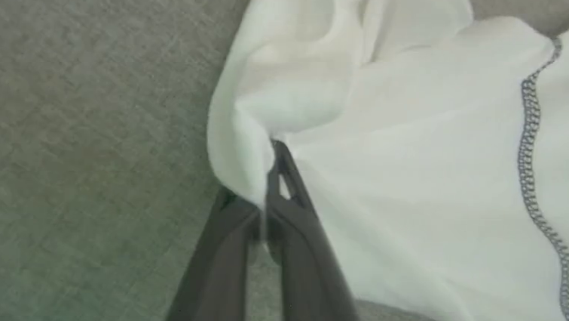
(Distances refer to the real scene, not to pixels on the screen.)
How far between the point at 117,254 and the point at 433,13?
133 mm

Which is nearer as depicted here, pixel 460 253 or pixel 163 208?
pixel 163 208

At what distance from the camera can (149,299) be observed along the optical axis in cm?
10.4

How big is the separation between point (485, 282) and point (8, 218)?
0.165 m

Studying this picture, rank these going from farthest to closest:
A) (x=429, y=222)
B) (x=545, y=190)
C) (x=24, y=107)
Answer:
(x=545, y=190) > (x=429, y=222) > (x=24, y=107)

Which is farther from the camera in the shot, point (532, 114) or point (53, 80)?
point (532, 114)

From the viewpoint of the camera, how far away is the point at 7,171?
0.286 ft

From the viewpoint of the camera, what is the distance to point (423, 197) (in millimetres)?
143

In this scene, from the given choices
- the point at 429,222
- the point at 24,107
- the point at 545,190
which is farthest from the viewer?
the point at 545,190

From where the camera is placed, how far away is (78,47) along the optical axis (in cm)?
9.0

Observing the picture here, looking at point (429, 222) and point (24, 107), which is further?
point (429, 222)

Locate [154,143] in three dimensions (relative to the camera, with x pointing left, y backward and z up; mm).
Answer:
(36, -101, 5)

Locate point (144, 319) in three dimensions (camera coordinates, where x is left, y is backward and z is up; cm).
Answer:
(3.9, -10.4, -4.4)

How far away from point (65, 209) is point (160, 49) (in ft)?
0.164

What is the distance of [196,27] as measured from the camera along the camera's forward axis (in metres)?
0.104

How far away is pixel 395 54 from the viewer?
13.2 cm

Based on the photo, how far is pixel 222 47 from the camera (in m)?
0.108

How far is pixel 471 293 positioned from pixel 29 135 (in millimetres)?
159

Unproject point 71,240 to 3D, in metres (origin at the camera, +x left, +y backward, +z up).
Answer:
(0.056, -0.094, -0.021)

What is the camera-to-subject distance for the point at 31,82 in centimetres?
8.7

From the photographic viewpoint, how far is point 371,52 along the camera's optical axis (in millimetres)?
129

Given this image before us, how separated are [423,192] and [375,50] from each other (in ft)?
0.181

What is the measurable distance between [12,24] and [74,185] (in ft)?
0.144
